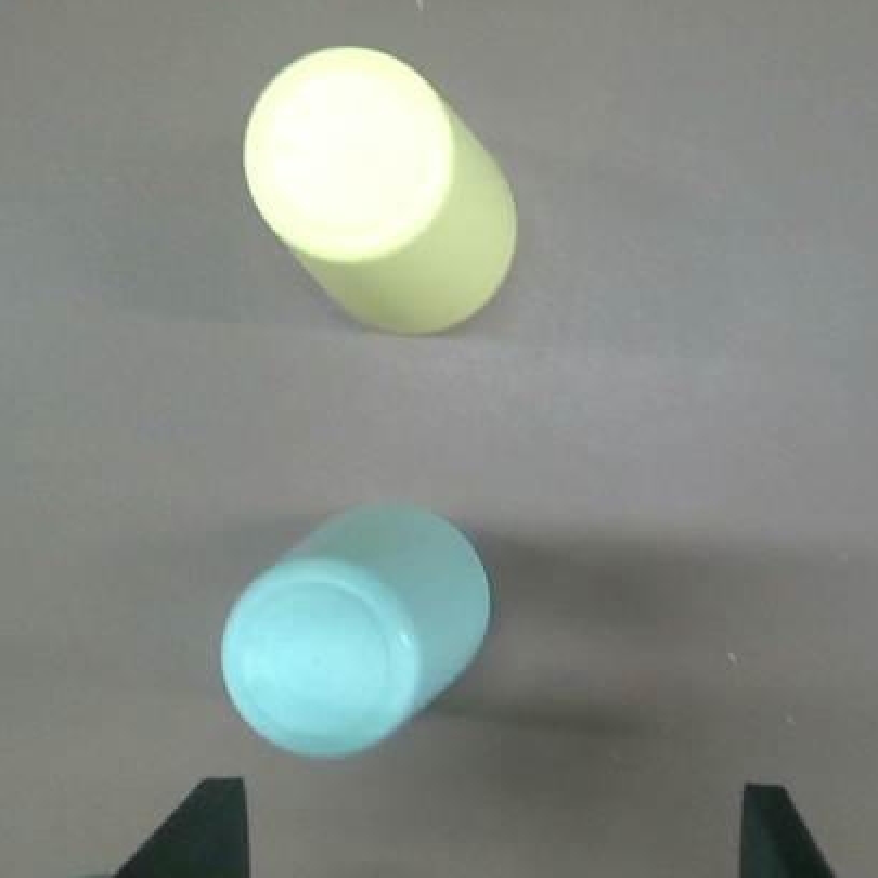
Input: Along the gripper's forward direction, how far do the fingertips have left to the blue cup at <367, 621>? Give it in inches.
Output: 2.7
